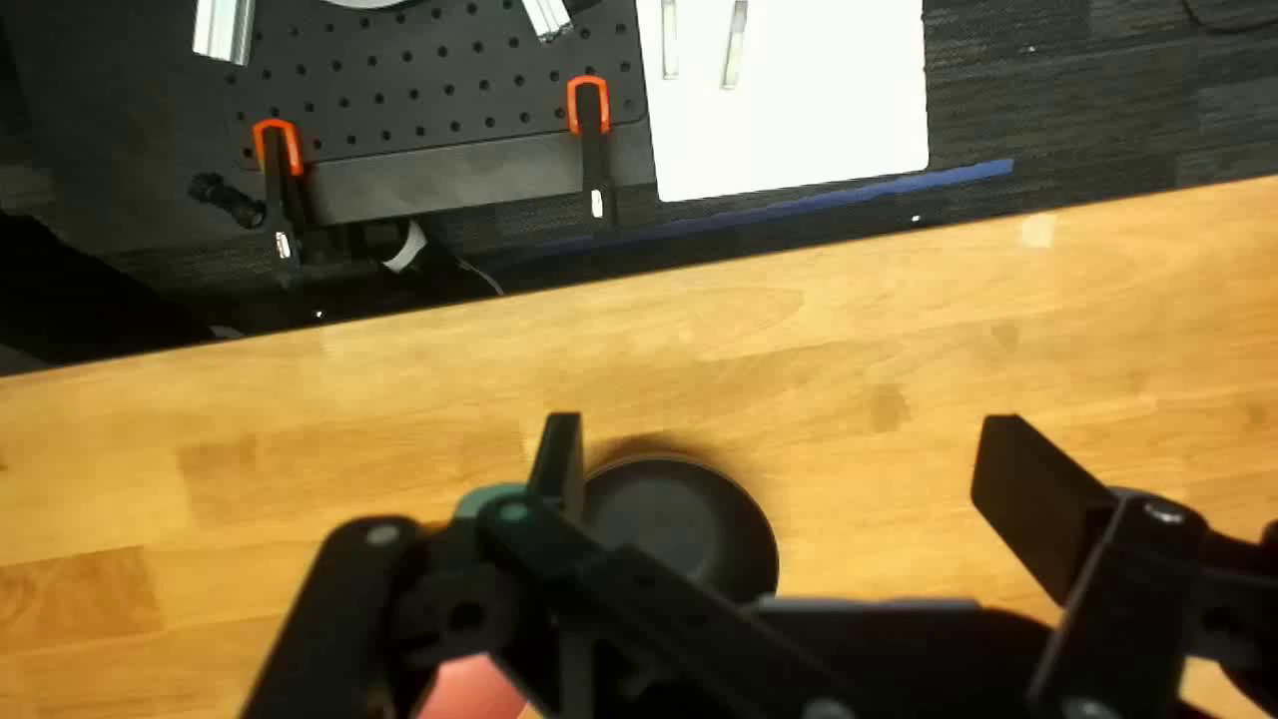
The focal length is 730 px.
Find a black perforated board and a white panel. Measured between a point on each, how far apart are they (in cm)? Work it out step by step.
Black perforated board: at (439, 91), depth ≈ 52.6 cm
White panel: at (789, 109), depth ≈ 53.0 cm
Gap in the image plane ≈ 25.2 cm
Depth gap = 53.0 - 52.6 = 0.4 cm
Distance = √(gap in the image plane² + depth gap²) = √(25.2² + 0.4²) = 25.2 cm
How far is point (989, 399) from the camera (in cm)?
55.9
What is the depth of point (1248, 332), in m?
0.547
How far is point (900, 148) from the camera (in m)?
0.538
